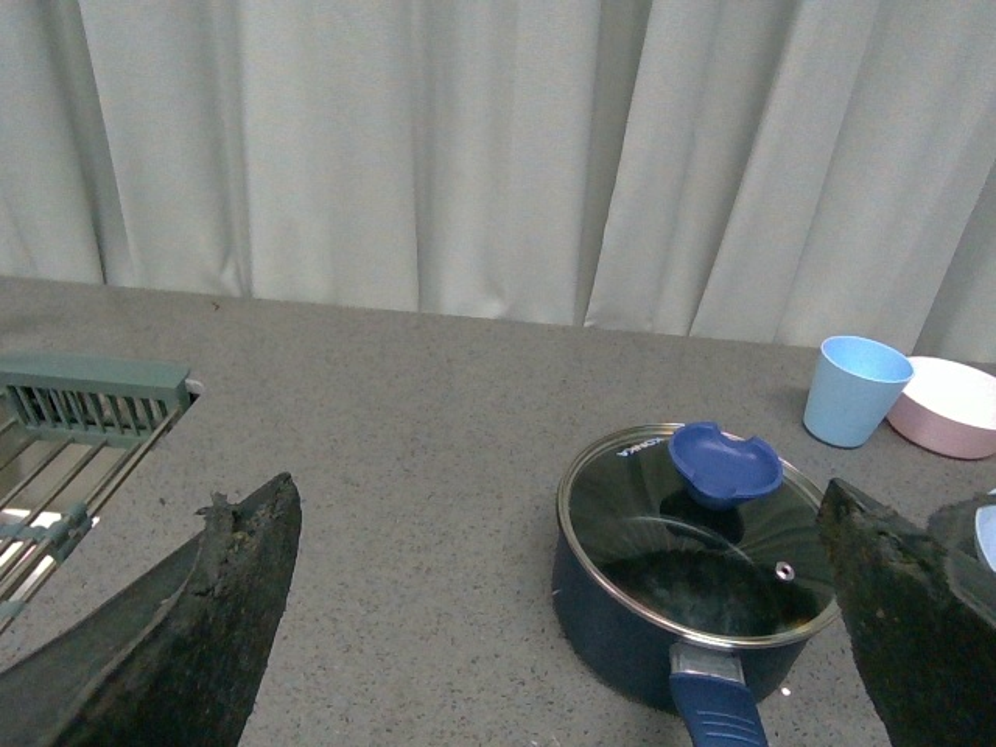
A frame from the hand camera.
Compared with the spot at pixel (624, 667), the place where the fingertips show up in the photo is higher.
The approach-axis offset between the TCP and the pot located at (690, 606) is 5.3 in.
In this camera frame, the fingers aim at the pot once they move down.
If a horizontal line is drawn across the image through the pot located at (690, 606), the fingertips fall above it.
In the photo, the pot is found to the right of the gripper.
